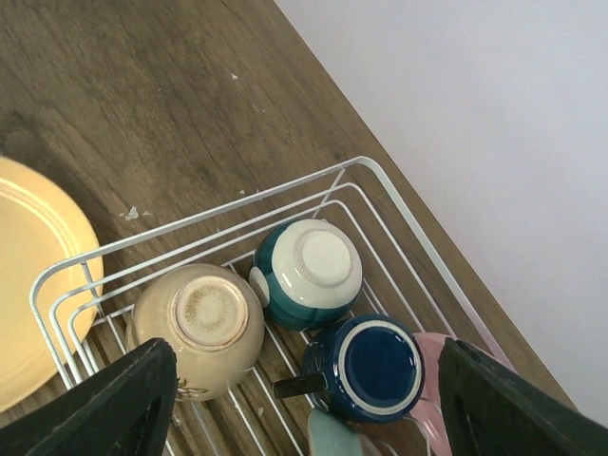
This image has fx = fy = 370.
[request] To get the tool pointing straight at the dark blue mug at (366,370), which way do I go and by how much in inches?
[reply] 1.8 inches right, then 5.9 inches down
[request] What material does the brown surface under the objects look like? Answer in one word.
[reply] Wood
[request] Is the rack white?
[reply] Yes, the wire rack is white.
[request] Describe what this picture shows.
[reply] A white wire rack holding upside-down bowls and mugs sits on a brown surface next to a pale yellow plate, with dark gripper fingers at the bottom of the view.
